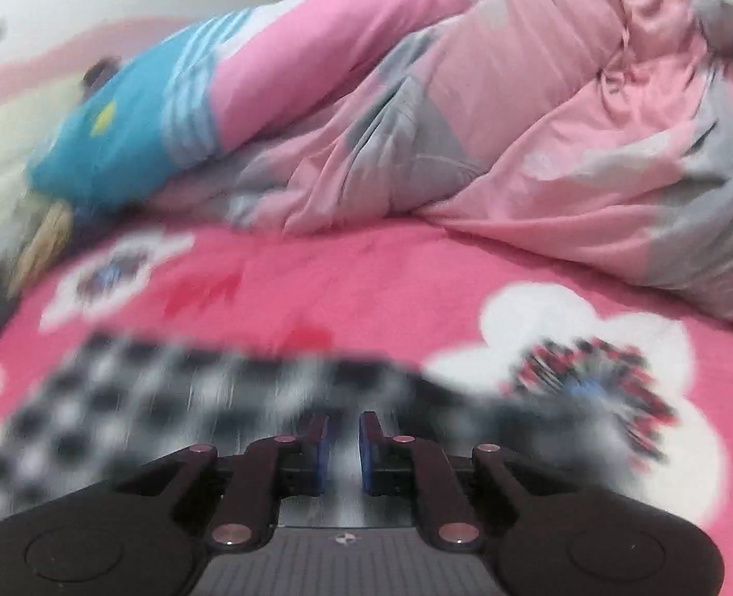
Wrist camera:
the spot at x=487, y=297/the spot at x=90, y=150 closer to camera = The spot at x=487, y=297
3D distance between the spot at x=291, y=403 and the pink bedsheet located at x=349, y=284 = 15.4 cm
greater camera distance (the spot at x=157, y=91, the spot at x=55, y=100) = The spot at x=55, y=100
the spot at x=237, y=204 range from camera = 49.4 cm
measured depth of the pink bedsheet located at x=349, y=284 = 36.1 cm
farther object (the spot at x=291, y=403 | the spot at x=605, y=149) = The spot at x=605, y=149
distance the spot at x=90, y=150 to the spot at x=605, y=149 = 69.0 cm
